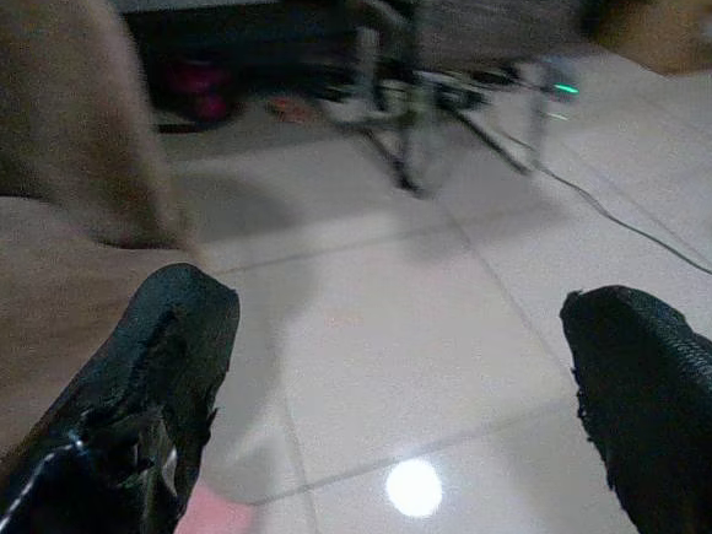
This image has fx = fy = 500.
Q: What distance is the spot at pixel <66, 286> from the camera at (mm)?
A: 624
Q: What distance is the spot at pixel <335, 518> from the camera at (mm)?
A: 793
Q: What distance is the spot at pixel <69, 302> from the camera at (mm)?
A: 603
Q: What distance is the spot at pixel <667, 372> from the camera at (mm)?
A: 71
